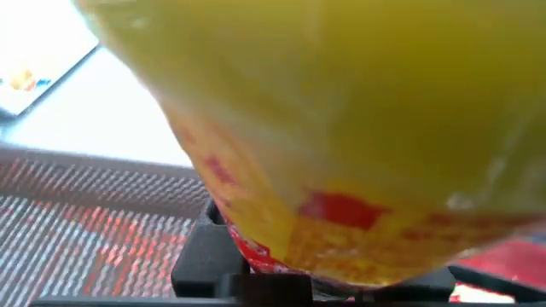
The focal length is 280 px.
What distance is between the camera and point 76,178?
33.8 cm

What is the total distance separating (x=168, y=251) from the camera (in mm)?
331
